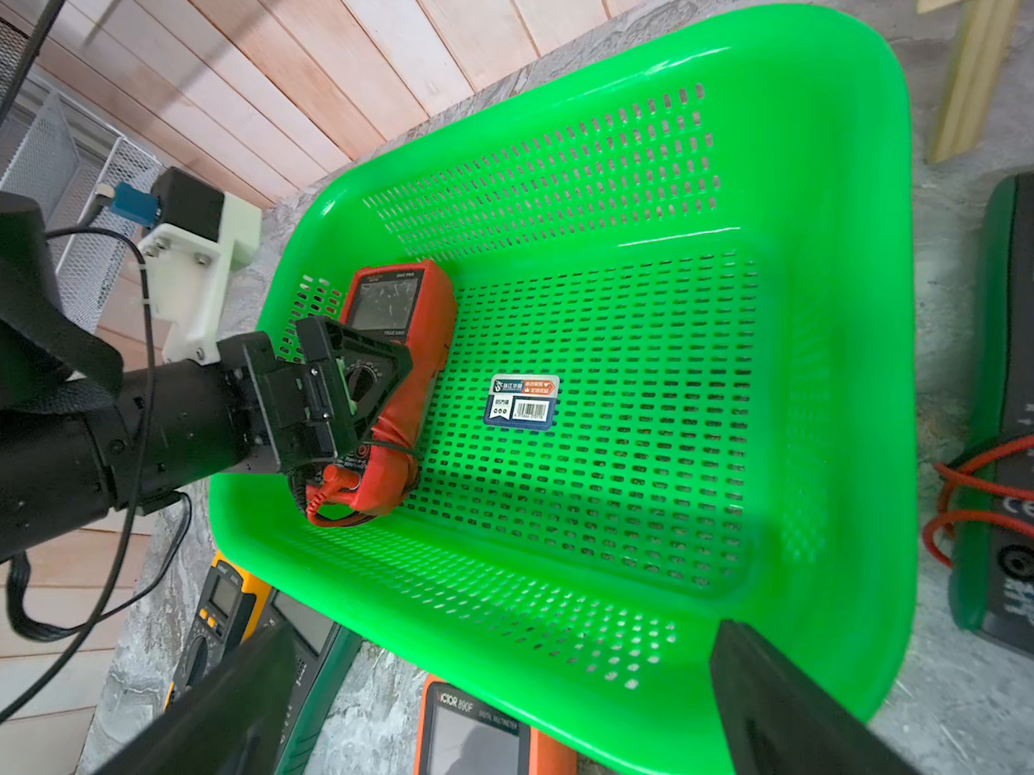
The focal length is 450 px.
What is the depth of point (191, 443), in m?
0.20
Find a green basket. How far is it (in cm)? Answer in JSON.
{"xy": [868, 289], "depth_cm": 13.5}
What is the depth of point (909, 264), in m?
0.13
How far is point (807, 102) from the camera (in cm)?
18.0
